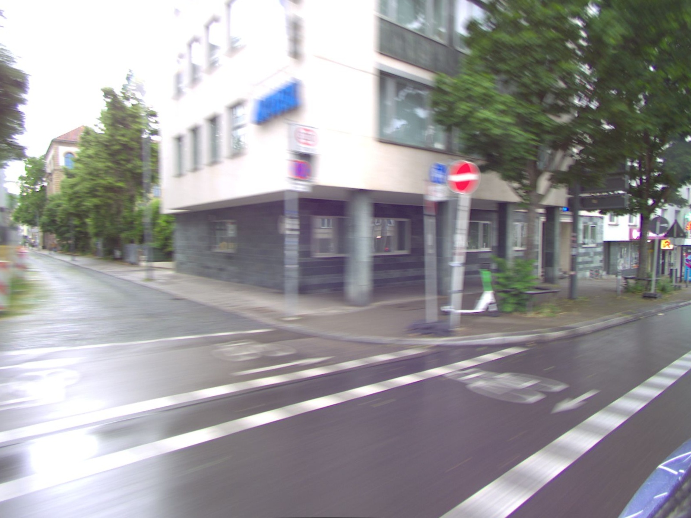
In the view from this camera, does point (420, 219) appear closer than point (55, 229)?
Yes

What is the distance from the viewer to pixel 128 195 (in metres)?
33.9

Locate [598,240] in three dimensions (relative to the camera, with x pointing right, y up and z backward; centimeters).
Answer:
(1547, 110, -2692)

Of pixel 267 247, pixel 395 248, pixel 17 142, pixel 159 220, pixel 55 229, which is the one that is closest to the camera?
pixel 267 247

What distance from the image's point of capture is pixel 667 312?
40.4 feet

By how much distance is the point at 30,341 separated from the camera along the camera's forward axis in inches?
262

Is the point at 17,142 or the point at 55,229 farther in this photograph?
the point at 55,229

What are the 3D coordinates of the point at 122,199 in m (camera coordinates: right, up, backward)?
(-17.61, 4.50, -33.13)

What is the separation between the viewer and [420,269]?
16.8m

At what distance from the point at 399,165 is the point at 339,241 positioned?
402cm

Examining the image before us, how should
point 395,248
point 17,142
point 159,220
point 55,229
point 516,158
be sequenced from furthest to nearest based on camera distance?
point 55,229 > point 159,220 > point 17,142 > point 395,248 > point 516,158

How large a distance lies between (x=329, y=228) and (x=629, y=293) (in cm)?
1096

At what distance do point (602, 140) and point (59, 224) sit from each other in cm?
7258

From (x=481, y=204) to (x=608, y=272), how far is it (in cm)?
1664

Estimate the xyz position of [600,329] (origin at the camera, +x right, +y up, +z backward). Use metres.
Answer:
(5.52, -1.48, -9.58)

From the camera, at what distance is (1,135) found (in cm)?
1482

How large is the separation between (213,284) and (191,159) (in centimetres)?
474

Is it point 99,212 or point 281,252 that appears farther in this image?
point 99,212

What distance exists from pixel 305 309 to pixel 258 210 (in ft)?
18.8

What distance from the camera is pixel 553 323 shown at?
924 centimetres

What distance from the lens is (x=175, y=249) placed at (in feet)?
74.6

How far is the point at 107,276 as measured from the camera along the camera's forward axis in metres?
21.5

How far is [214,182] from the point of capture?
14.4m
